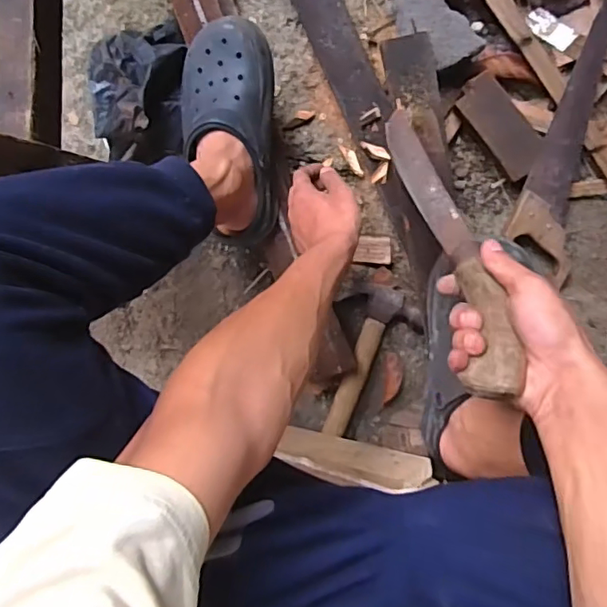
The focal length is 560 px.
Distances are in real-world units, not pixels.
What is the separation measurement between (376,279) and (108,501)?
572 millimetres

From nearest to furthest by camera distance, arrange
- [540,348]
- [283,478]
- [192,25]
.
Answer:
1. [540,348]
2. [283,478]
3. [192,25]

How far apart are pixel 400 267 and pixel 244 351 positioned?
0.46m

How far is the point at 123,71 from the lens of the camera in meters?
0.67

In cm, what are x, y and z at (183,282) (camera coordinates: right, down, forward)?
(-18.9, -3.6, 86.4)

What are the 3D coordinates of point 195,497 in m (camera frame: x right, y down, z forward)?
(-0.057, 0.097, 0.301)

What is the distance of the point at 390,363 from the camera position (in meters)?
0.80

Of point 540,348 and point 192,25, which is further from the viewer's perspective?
point 192,25

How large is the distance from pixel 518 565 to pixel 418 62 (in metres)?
0.53

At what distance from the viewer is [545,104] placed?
738 mm

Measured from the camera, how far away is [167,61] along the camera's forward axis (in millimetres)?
686

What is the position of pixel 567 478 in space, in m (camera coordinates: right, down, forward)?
(0.165, 0.108, 0.389)

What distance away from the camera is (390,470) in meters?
0.65

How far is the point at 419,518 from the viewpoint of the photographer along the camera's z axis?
455 millimetres

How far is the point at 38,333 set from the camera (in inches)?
11.91

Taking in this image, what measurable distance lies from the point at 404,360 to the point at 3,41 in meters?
0.61

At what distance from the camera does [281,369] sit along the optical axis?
39.8cm

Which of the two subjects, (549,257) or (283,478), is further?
(549,257)

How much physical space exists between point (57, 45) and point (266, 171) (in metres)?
0.27

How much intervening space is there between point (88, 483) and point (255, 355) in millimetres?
138

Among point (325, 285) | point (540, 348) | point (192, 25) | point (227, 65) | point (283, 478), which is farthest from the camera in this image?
point (192, 25)

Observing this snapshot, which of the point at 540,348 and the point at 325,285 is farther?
the point at 325,285

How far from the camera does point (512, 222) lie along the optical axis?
729 millimetres
